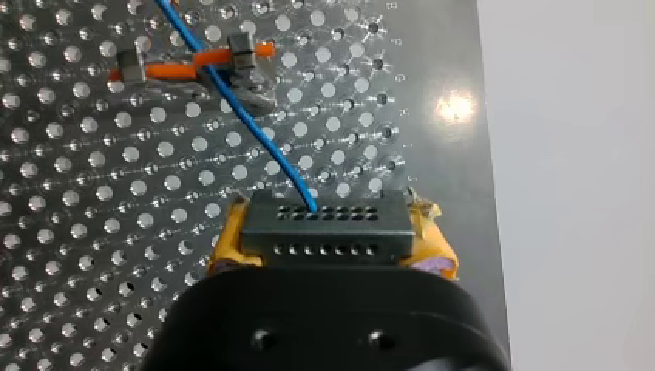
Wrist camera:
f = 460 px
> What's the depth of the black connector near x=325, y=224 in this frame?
About 116 millimeters
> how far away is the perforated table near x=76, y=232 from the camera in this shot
About 294 millimeters
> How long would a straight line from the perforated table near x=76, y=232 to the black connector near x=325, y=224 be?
About 238 millimeters
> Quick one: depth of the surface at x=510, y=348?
About 345 millimeters
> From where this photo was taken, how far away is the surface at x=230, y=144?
About 302 millimeters
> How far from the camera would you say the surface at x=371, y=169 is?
About 308 millimeters
